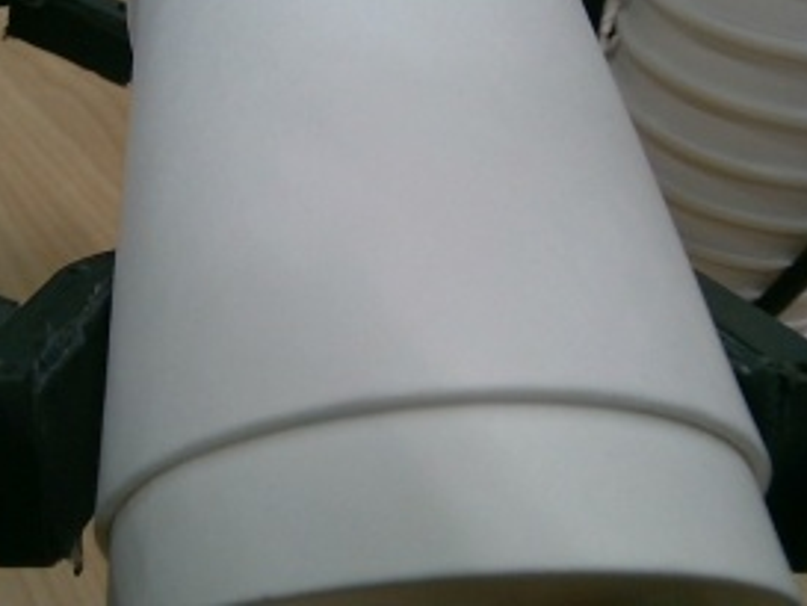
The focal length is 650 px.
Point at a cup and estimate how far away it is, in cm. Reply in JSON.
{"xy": [385, 237], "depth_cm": 5.2}
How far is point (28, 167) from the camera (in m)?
0.31
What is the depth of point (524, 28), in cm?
6.5
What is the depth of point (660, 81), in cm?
15.5
